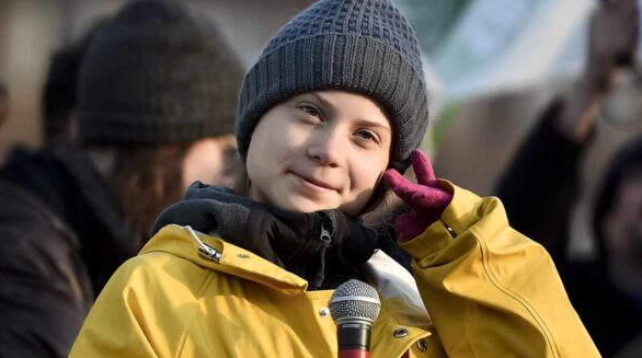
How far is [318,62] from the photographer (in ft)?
21.6

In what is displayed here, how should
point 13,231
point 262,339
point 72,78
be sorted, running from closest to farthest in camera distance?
point 262,339
point 13,231
point 72,78

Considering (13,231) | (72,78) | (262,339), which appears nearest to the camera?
(262,339)

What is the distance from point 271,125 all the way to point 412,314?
49cm

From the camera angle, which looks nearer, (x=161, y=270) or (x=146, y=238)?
(x=161, y=270)

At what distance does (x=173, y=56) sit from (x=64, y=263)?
4.67 feet

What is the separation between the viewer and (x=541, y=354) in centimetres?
599

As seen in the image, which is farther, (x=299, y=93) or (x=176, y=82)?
(x=176, y=82)

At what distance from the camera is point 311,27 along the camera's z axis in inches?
267

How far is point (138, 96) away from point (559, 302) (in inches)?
161

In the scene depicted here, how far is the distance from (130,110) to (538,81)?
4.54m

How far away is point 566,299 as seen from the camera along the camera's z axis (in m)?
6.22

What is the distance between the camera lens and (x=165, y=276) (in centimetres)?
607

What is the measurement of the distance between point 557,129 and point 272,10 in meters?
21.0

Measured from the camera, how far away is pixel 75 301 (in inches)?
348

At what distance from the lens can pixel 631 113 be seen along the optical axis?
13.2 meters

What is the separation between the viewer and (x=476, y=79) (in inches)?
553

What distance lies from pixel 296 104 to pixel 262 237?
452mm

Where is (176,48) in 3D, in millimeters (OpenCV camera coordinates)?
(-438, -396, 10233)

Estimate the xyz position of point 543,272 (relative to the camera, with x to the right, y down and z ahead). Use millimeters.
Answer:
(413, 172, 6240)

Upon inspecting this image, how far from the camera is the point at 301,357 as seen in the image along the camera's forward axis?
6012 millimetres

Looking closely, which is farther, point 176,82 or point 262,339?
point 176,82

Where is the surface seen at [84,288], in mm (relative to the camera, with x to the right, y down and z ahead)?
(-633, 294, 9030)
